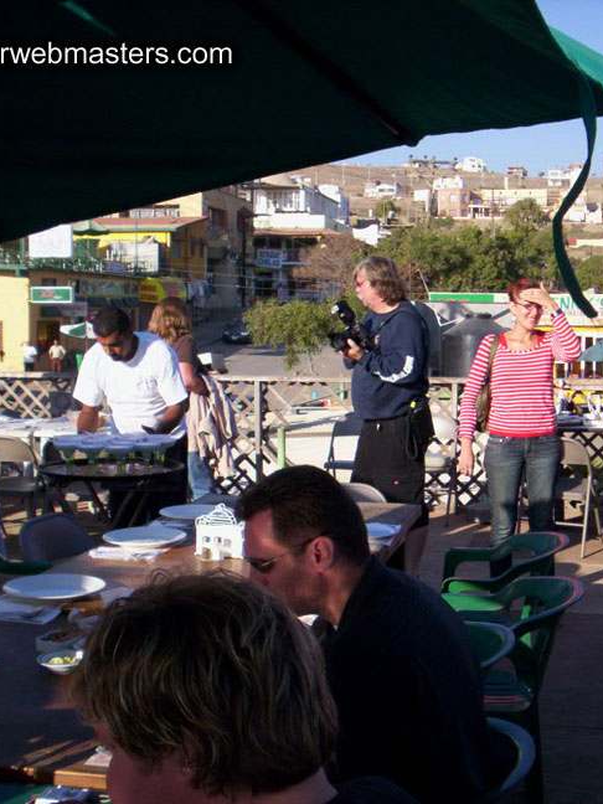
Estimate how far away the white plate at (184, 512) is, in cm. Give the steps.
Edges: (159, 515), (216, 505)
Physical size ≈ 25.7 cm
Size in pixels = √((216 − 159)² + (515 − 505)²) = 58 px
Focal length ≈ 990 px
Distance from the camera = focal length × physical size / size in pixels = 990 × 25.7 / 58 = 438.7 cm
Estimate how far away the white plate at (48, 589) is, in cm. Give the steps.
Edges: (2, 587), (105, 587)
Physical size ≈ 32.1 cm
Size in pixels = 105 − 2 = 103 px
Distance from the camera = focal length × physical size / size in pixels = 990 × 32.1 / 103 = 308.5 cm
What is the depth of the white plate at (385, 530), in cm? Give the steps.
Edges: (366, 530), (400, 528)
Physical size ≈ 13.9 cm
Size in pixels = √((400 − 366)² + (530 − 528)²) = 34 px
Distance from the camera = focal length × physical size / size in pixels = 990 × 13.9 / 34 = 404.7 cm
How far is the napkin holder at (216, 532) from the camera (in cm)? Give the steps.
Edges: (219, 504), (219, 561)
Physical size ≈ 20.8 cm
Size in pixels = 561 − 504 = 57 px
Distance from the camera = focal length × physical size / size in pixels = 990 × 20.8 / 57 = 361.3 cm
